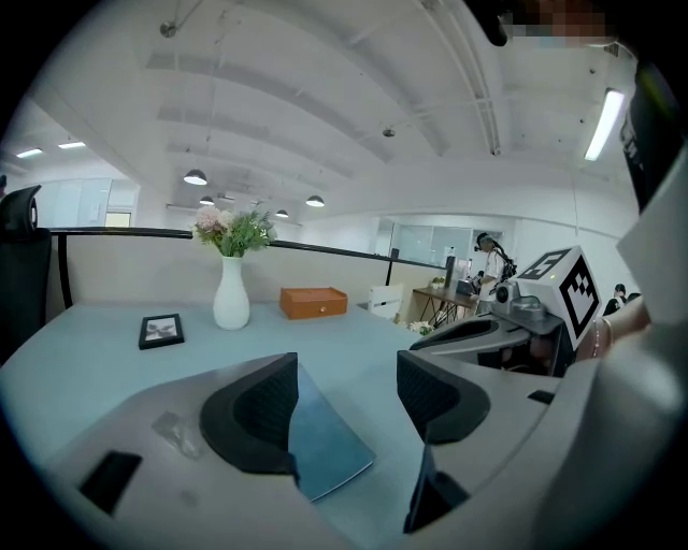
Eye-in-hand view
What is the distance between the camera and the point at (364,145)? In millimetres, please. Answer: 3272
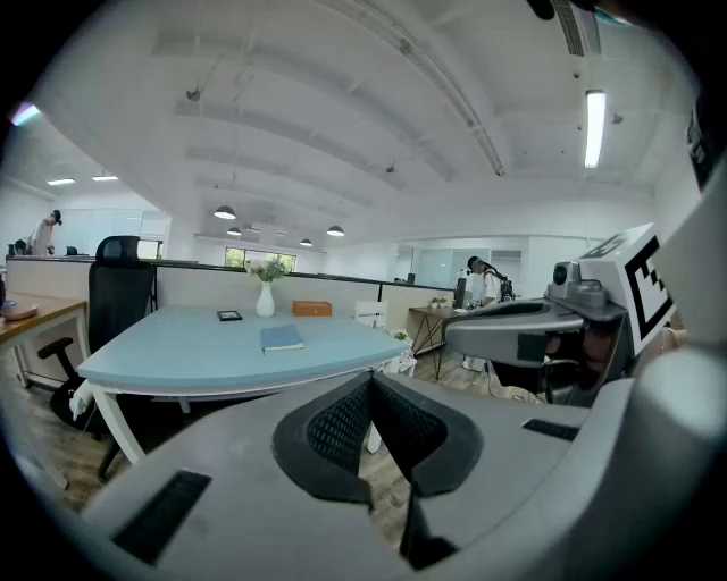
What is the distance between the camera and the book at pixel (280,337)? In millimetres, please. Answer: 634
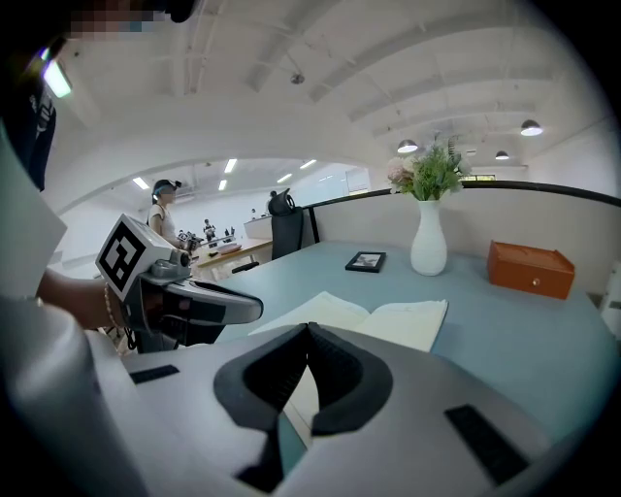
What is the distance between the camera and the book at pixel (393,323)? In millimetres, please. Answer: 222
